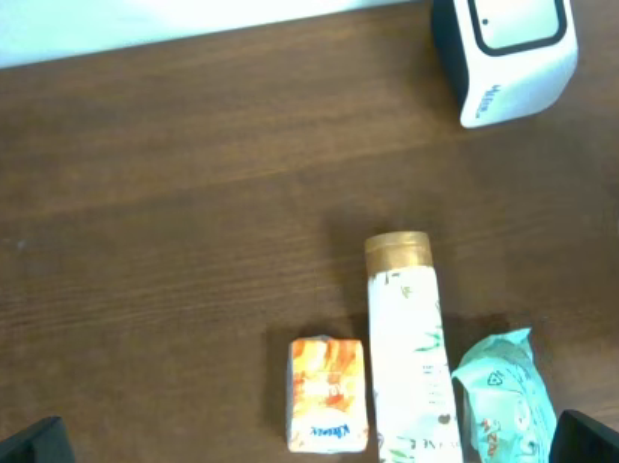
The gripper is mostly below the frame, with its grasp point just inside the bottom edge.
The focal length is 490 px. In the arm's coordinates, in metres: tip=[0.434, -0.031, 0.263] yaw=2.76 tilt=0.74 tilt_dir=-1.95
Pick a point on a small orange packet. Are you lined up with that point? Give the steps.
Small orange packet: pixel (329, 427)
Going straight down, the gripper lands at: (314, 422)
Gap right in the picture ≈ 0.011 m
Gap up in the picture ≈ -0.003 m
Picture right, in the arm's axes = (cos(yaw), sin(yaw)) = (cos(2.76), sin(2.76)) = (-0.928, 0.372)
Picture up, in the arm's axes = (-sin(yaw), cos(yaw)) = (-0.372, -0.928)
Move = gap right × picture right + gap up × picture up = 0.011 × (-0.928, 0.372) + (-0.003) × (-0.372, -0.928) = (-0.009, 0.007) m
Goal = tip + move = (0.434, -0.031) + (-0.009, 0.007) = (0.425, -0.024) m
Distance to move = √((-0.009)² + 0.007²) = 0.011 m
Lined up (within 0.02 m)? 0.011 < 0.02, so yes
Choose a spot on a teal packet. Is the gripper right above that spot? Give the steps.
Teal packet: pixel (509, 424)
Going straight down, the gripper lands at: (314, 422)
Gap right in the picture ≈ 0.126 m
Gap up in the picture ≈ -0.001 m
Picture right, in the arm's axes = (cos(yaw), sin(yaw)) = (cos(2.76), sin(2.76)) = (-0.928, 0.372)
Picture up, in the arm's axes = (-sin(yaw), cos(yaw)) = (-0.372, -0.928)
Move = gap right × picture right + gap up × picture up = 0.126 × (-0.928, 0.372) + (-0.001) × (-0.372, -0.928) = (-0.117, 0.048) m
Goal = tip + move = (0.434, -0.031) + (-0.117, 0.048) = (0.317, 0.017) m
Distance to move = √((-0.117)² + 0.048²) = 0.126 m
Lined up (within 0.02 m)? 0.126 ≥ 0.02, so no
